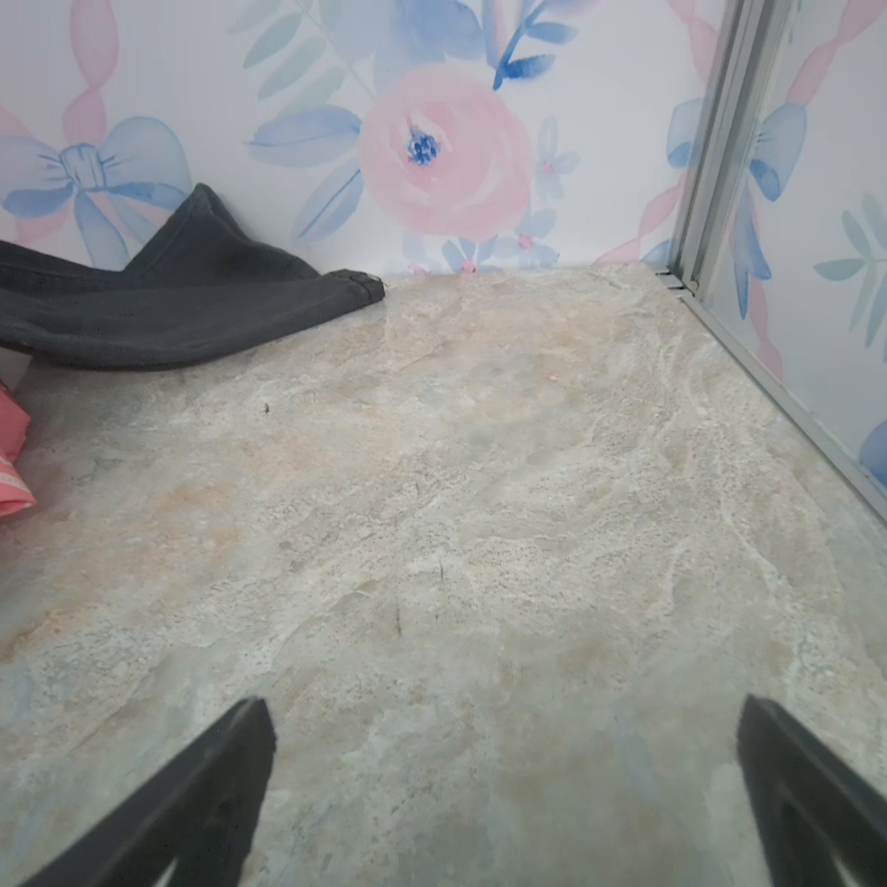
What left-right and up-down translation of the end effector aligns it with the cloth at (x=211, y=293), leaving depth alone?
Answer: 223 mm to the left / 11 mm up
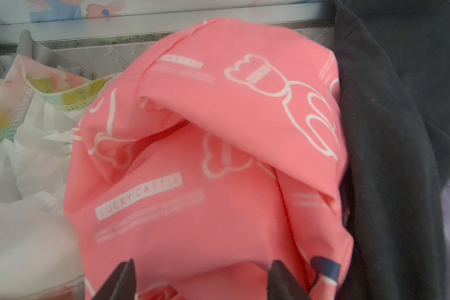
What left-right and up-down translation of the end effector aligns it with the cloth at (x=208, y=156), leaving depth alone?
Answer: 4 mm to the right / 26 mm up
